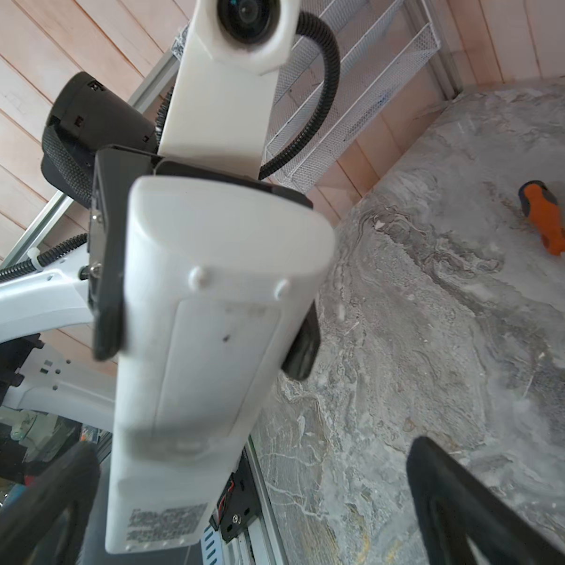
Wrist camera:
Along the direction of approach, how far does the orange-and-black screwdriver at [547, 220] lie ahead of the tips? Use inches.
11.2in
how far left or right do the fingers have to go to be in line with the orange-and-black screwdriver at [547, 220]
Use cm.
right: 34.5cm
